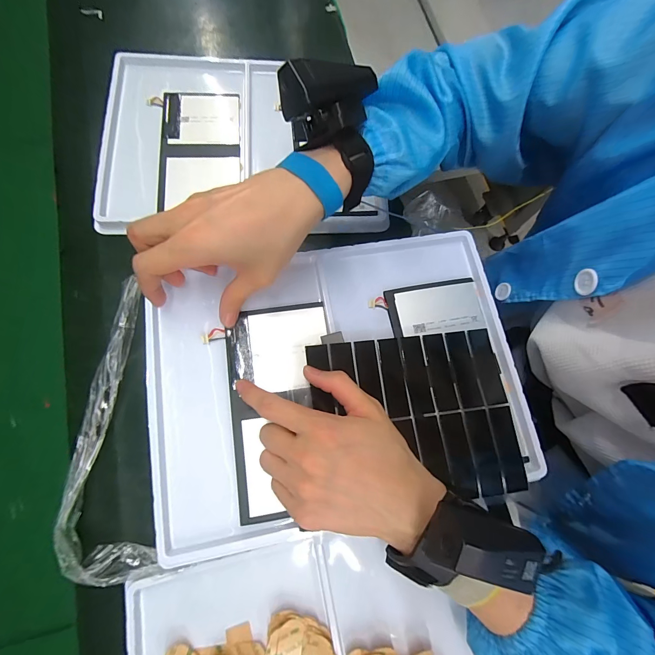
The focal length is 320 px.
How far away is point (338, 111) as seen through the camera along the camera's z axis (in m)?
0.224

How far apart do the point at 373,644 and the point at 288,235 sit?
33.8 cm

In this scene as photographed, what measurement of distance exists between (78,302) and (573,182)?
0.488 meters

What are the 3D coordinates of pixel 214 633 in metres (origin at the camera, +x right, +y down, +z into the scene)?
(-0.092, 0.250, 0.265)

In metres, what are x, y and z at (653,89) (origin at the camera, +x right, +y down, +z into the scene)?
(0.203, -0.148, 0.202)

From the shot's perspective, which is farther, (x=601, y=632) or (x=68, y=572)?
(x=68, y=572)

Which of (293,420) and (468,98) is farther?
(468,98)

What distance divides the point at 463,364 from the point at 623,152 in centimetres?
19.2

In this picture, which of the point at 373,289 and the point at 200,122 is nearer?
the point at 373,289

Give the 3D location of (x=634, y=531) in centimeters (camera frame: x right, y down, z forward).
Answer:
(22.9, 15.2, 24.2)

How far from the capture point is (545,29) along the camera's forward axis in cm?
24.7

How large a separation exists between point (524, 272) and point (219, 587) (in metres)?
0.404

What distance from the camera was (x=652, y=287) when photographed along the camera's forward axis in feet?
0.680

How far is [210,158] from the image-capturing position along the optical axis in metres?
0.385

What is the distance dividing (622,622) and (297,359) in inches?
11.31

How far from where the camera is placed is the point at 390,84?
0.258 meters

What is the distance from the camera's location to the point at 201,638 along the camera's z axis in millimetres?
261

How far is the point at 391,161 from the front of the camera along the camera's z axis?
253 millimetres

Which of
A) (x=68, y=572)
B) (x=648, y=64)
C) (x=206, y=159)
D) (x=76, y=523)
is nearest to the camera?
(x=648, y=64)

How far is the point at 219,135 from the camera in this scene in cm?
39.5

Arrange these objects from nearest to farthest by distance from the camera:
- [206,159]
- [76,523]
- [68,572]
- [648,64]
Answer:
[648,64]
[68,572]
[76,523]
[206,159]

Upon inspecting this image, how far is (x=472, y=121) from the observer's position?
0.294 metres

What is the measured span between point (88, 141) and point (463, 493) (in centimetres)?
57.4
